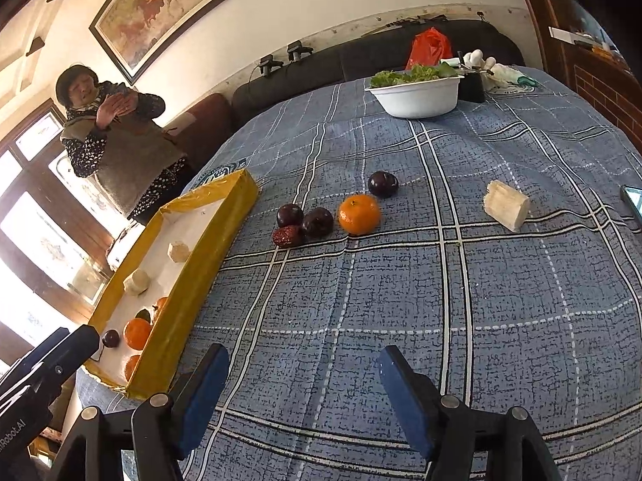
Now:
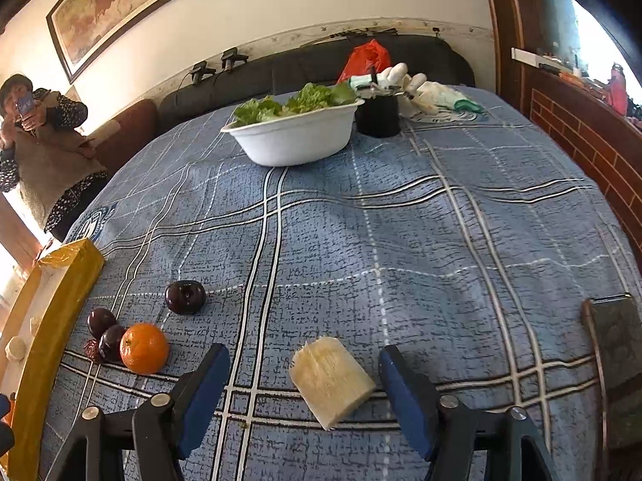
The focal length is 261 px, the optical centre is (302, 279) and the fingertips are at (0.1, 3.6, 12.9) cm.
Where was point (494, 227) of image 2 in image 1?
[560, 148]
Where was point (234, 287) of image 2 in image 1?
[418, 179]
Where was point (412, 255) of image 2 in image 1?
[520, 161]
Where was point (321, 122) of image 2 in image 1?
[444, 87]
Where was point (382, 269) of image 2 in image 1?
[508, 163]
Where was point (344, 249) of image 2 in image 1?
[483, 156]
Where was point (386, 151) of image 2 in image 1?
[484, 109]
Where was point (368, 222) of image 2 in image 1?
[489, 145]
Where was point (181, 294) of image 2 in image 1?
[386, 178]
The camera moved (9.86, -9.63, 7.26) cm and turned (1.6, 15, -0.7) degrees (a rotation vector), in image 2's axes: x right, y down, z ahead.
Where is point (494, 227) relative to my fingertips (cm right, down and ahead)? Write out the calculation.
Match in image 1: (560, 148)
Lens distortion: too large to triangulate
Depth by eye ~ 14.2 cm
Right of the camera ~ 13.3 cm
Down from the camera ~ -3.6 cm
Offset = (right, down, depth) - fingertips = (13.3, -3.6, 14.2) - (0.1, 3.6, 12.9) = (13.2, -7.2, 1.3) cm
If I closed now, would that point be between the fingertips? no
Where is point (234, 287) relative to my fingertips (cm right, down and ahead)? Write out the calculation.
Match in image 1: (418, 179)
Lens distortion: too large to triangulate
Depth by eye ~ 17.6 cm
Right of the camera = (x - centre x) * depth / focal length = (234 - 302) * 17.6 / 261 = -4.6 cm
Down from the camera = (y - centre y) * depth / focal length = (287 - 279) * 17.6 / 261 = 0.5 cm
Offset = (right, down, depth) - fingertips = (-4.6, 0.5, 17.6) - (0.1, 3.6, 12.9) = (-4.7, -3.1, 4.7) cm
If I closed now, would that point be between the fingertips? no
